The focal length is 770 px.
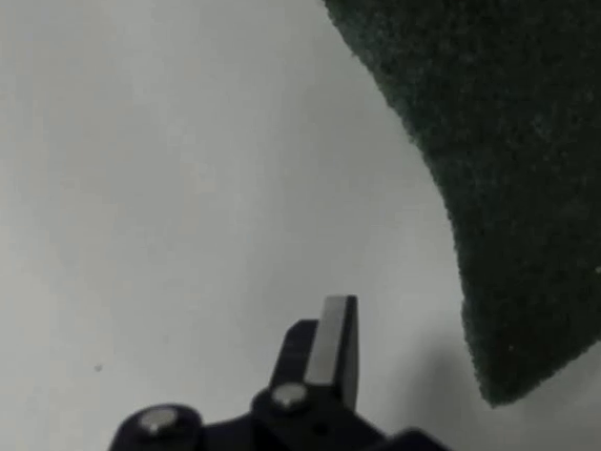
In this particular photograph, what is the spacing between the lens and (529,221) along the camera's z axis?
19.8cm

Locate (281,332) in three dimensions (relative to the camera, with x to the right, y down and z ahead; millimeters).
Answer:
(-5, 32, 230)

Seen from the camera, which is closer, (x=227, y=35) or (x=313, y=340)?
(x=313, y=340)

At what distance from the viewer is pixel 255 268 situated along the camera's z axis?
227 millimetres

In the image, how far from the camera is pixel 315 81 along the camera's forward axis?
0.241 meters

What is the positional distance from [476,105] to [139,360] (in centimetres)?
10.9

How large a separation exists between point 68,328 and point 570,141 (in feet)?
0.449

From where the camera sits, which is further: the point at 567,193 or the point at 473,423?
the point at 473,423

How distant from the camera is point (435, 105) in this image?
0.187 meters

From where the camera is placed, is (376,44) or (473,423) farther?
(473,423)

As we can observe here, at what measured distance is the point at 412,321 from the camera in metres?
0.253

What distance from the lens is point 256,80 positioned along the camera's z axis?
23.1 cm

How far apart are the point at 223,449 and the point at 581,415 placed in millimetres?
223

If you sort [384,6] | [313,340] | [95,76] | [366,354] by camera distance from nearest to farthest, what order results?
[313,340] → [384,6] → [95,76] → [366,354]

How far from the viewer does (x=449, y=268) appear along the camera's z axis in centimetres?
26.3

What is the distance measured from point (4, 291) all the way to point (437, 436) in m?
0.143

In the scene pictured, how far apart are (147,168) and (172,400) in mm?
62

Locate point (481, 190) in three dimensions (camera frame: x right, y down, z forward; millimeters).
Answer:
(46, -9, 193)

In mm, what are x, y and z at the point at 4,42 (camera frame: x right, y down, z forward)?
(-70, -44, 200)

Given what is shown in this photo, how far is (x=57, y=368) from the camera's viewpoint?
199mm

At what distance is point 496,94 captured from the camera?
0.626 ft

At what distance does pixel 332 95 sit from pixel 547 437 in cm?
15.5

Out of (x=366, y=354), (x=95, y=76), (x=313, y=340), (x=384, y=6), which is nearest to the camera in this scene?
(x=313, y=340)
